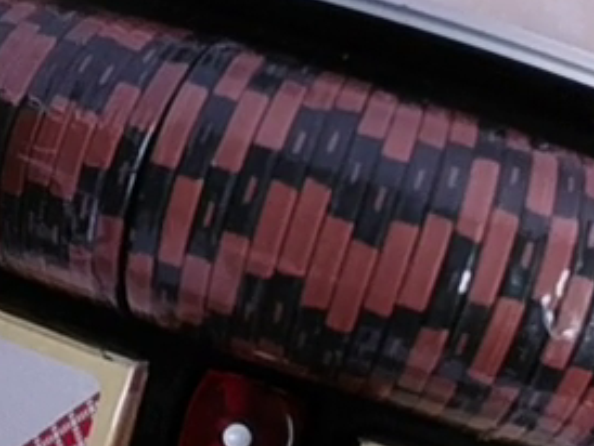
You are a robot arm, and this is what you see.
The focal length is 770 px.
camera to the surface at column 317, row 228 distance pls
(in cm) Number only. 8.2
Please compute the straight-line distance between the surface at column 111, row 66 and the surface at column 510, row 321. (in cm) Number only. 5.4
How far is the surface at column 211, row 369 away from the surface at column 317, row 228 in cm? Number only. 3.5
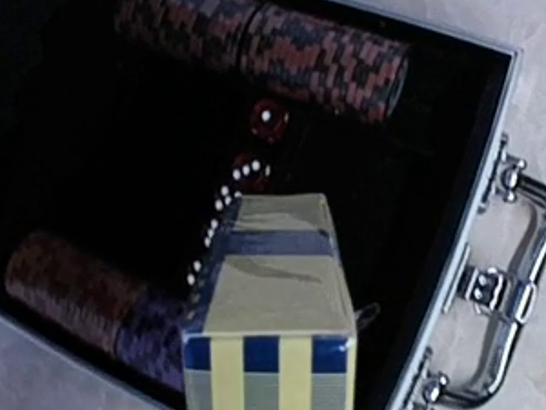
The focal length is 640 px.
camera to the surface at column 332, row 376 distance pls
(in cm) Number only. 7.1
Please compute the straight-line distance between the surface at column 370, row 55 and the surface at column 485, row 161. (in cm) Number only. 6.5
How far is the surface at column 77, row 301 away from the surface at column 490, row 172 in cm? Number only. 18.7
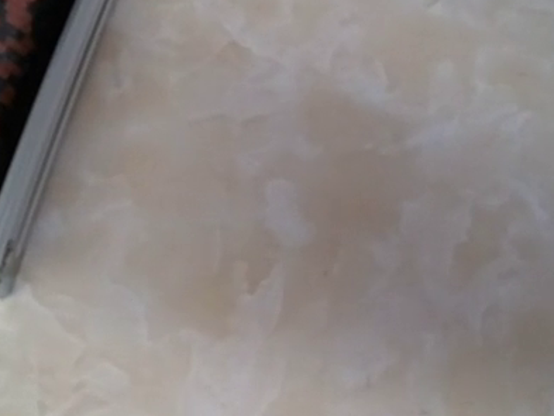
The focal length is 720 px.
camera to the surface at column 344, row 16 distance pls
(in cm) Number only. 26.9
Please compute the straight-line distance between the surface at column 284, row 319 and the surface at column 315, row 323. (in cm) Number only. 1.1
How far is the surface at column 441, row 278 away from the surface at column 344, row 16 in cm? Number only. 10.5
